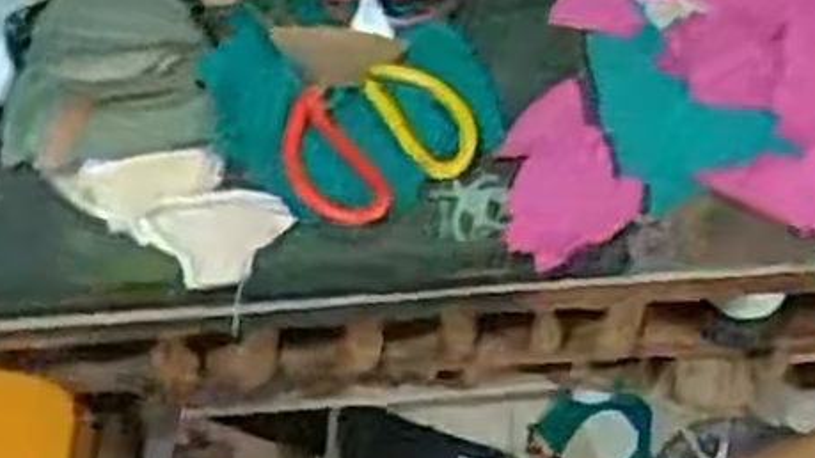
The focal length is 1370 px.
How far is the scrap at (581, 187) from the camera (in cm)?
88.1
